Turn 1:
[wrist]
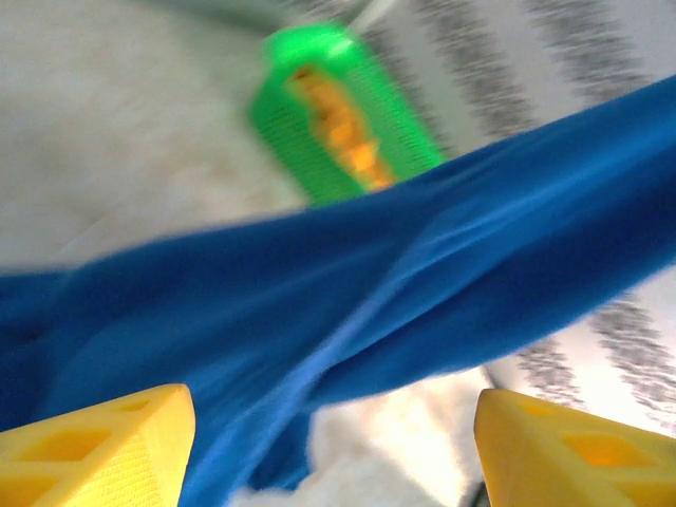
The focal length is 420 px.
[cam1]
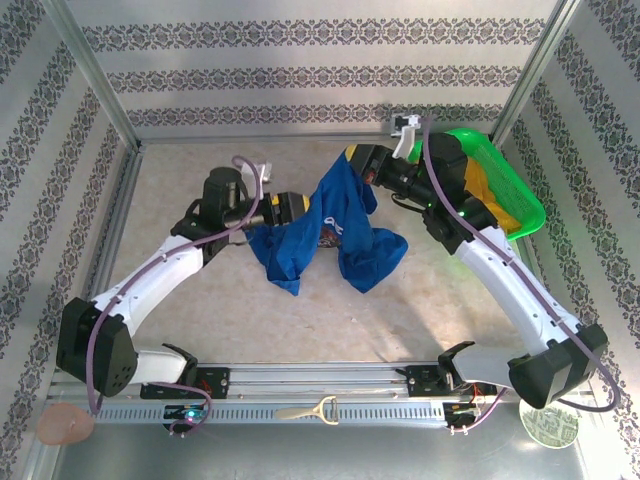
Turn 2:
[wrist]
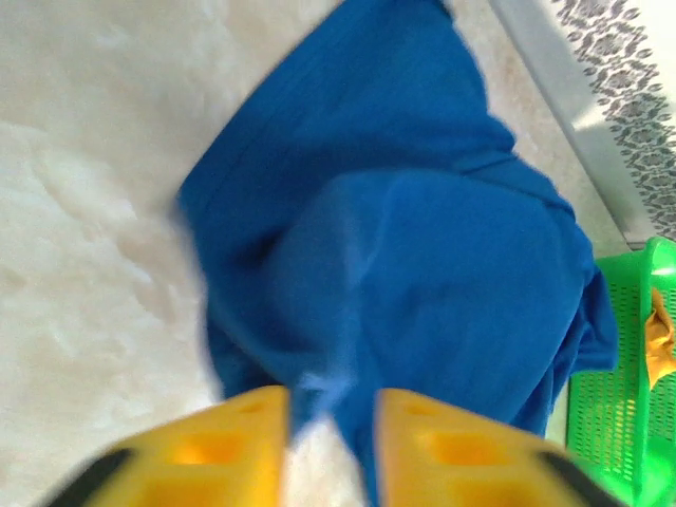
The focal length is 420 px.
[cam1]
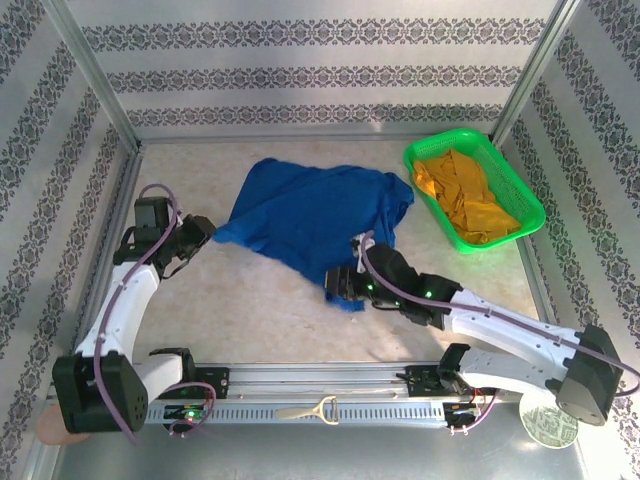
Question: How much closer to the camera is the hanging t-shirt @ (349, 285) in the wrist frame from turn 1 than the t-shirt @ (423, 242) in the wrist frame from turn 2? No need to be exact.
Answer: 6 inches

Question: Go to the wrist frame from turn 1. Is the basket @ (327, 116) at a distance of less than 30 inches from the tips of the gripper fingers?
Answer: yes

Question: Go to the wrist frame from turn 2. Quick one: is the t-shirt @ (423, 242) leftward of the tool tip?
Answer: no

